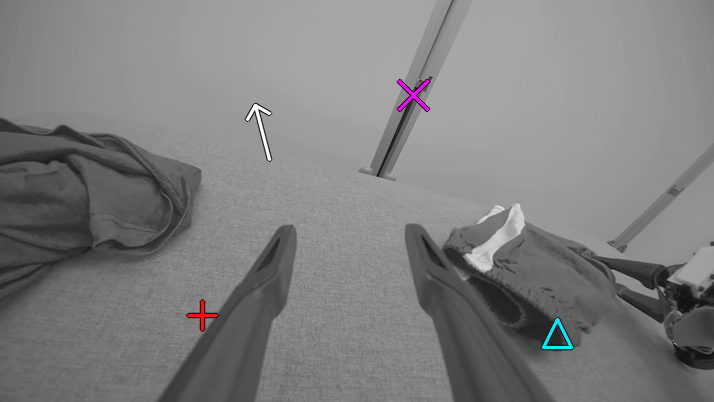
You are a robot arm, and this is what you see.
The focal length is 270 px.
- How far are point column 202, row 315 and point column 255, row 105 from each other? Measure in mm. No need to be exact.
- 582 millimeters
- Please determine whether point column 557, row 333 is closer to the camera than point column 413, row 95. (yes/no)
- yes
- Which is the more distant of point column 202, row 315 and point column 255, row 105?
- point column 255, row 105
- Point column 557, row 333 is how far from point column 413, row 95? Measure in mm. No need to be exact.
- 608 millimeters
